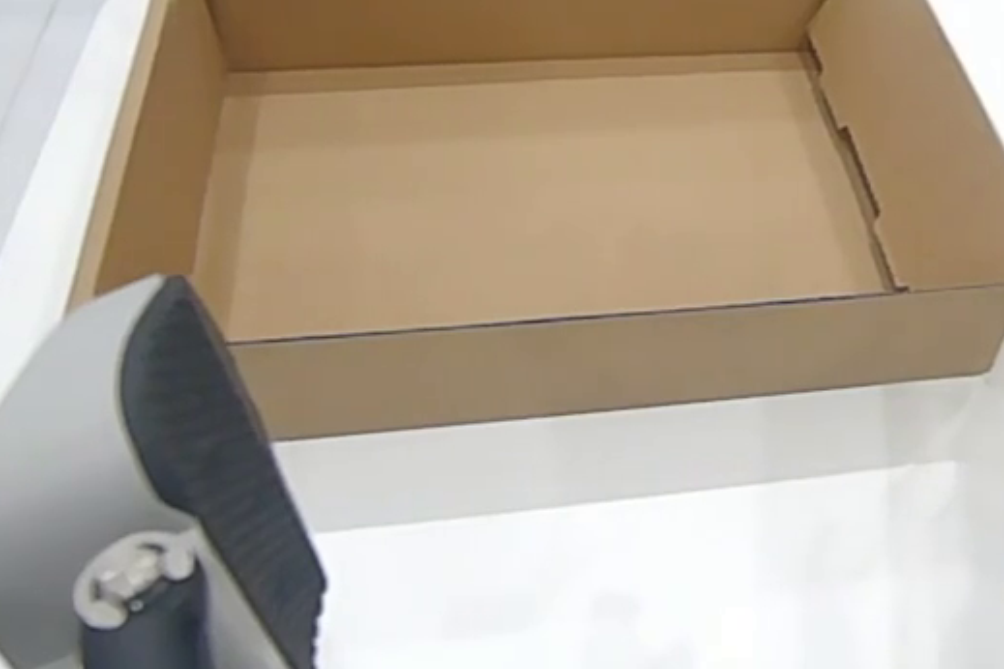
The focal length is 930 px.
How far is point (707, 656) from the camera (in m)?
0.308
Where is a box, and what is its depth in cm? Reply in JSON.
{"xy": [529, 82], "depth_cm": 47.1}
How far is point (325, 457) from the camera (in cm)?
34.5
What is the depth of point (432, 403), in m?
0.337
